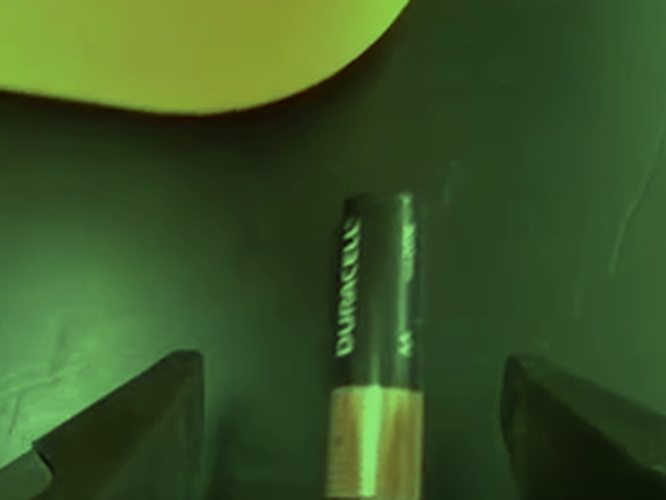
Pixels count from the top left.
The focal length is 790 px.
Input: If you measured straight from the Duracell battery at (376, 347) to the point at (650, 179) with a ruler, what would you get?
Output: 66 millimeters
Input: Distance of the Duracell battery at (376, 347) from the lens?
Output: 133 millimeters
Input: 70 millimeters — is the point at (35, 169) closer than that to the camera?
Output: no
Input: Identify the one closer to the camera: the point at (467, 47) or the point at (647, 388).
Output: the point at (647, 388)
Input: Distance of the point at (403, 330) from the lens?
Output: 135 millimeters
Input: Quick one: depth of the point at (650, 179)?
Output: 157 millimeters
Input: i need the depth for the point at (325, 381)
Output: 137 millimeters
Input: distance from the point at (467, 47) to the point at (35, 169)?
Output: 89 millimeters
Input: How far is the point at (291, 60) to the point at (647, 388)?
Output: 89 millimeters
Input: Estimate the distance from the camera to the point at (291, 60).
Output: 153 millimeters
